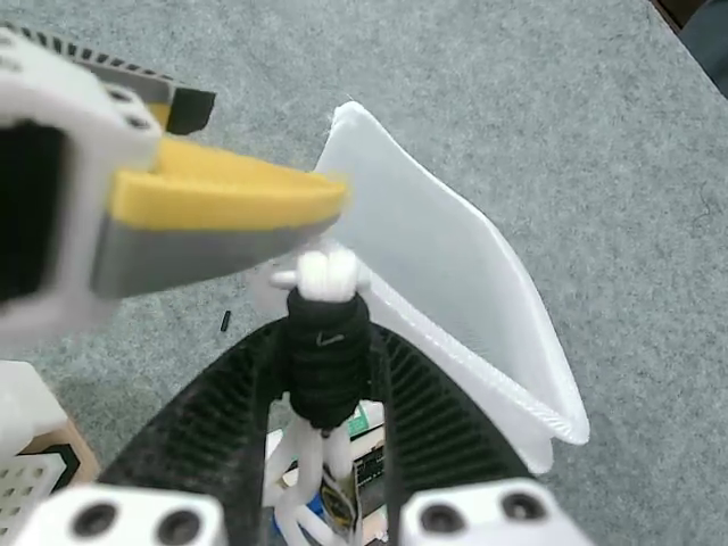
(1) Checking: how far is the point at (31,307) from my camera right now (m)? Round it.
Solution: 0.08
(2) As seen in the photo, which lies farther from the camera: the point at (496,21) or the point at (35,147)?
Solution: point at (496,21)
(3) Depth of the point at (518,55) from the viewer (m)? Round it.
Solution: 0.37
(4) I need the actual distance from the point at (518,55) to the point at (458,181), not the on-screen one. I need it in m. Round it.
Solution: 0.11
